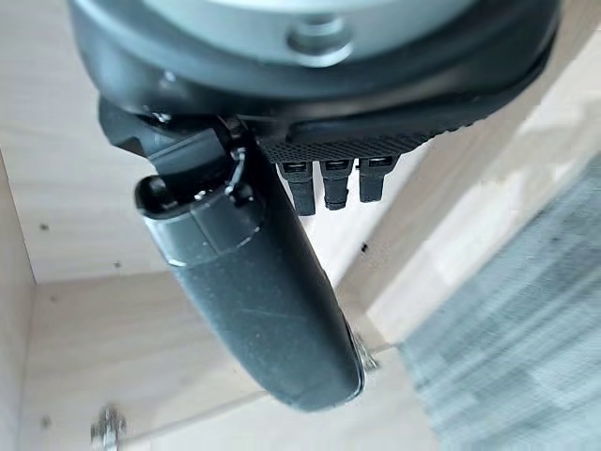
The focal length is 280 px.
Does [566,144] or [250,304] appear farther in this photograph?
[566,144]

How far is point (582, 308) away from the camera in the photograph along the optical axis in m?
0.502

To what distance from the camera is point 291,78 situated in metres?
0.048

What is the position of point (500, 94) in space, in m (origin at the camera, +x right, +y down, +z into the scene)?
(0.040, -0.028, 0.056)

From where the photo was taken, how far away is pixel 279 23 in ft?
0.139

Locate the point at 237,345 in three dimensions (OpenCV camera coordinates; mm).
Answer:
(-17, 30, 78)

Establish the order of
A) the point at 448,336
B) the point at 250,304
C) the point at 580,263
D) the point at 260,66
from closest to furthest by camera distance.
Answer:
the point at 260,66 < the point at 250,304 < the point at 580,263 < the point at 448,336

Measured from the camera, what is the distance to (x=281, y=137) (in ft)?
0.214

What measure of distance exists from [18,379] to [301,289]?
1.823 feet

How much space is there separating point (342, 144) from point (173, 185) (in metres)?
0.045

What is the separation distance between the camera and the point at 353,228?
36.4 centimetres

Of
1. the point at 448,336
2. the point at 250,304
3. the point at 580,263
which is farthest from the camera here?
the point at 448,336

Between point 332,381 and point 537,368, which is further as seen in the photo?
point 537,368

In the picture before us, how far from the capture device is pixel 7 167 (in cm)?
39.7

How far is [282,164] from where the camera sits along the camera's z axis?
0.126m

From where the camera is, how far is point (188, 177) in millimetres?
61

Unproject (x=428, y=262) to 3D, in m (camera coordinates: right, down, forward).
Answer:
(0.304, 0.064, 0.667)

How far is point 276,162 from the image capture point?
0.298ft

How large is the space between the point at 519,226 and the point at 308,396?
2.125ft

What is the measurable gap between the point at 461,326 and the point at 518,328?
0.382 feet

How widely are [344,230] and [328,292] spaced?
0.960ft

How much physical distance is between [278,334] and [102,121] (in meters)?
0.063
